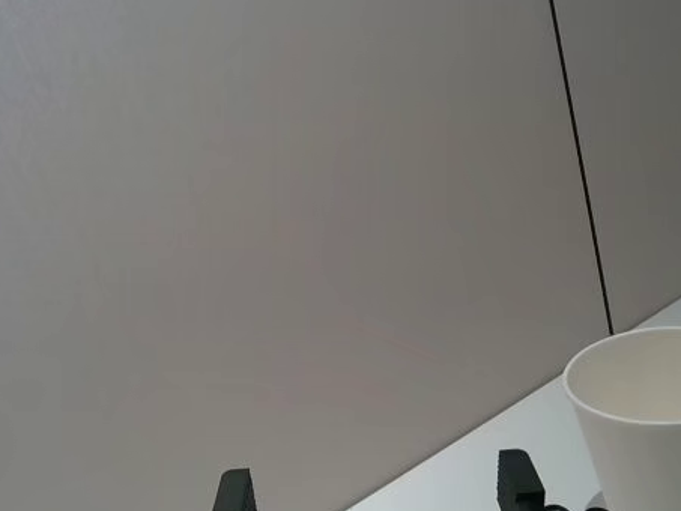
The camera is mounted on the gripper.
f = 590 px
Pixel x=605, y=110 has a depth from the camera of 489 mm.
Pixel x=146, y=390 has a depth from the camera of 340 mm.
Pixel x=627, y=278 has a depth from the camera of 522 mm.
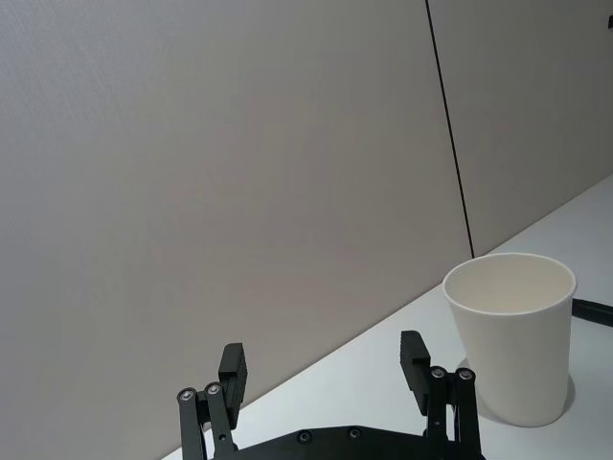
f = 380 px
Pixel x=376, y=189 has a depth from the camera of 433 mm.
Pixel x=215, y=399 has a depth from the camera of 147 mm.
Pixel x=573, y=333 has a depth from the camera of 357 mm.
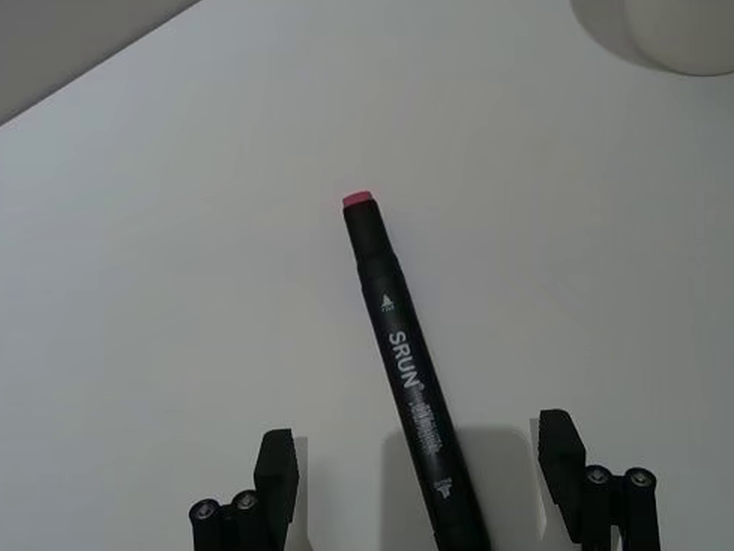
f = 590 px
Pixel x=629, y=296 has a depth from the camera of 196 mm.
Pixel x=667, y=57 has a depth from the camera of 226 mm.
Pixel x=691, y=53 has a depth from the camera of 218 mm.
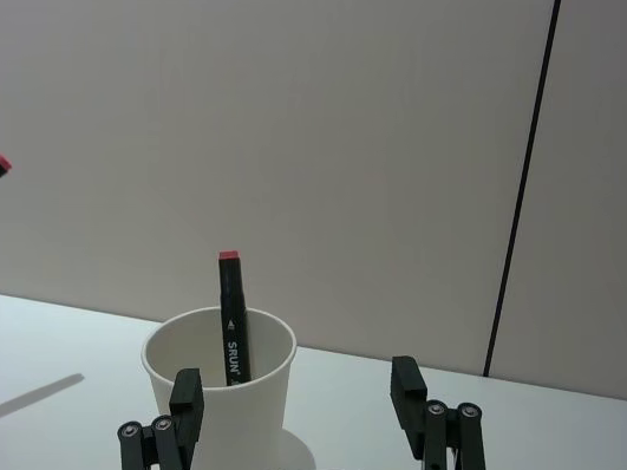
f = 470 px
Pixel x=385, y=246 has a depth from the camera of 403 mm.
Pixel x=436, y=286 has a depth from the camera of 404 mm.
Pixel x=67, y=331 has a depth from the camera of 468 mm.
